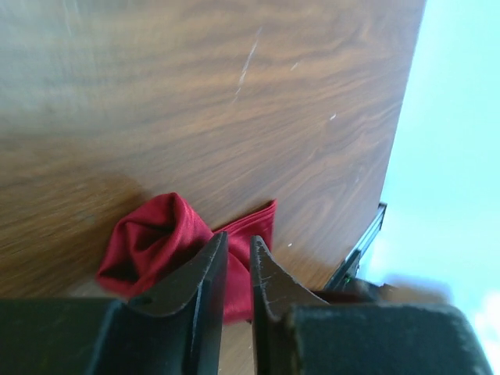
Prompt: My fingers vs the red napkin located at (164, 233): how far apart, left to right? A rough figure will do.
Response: Left by 3 cm.

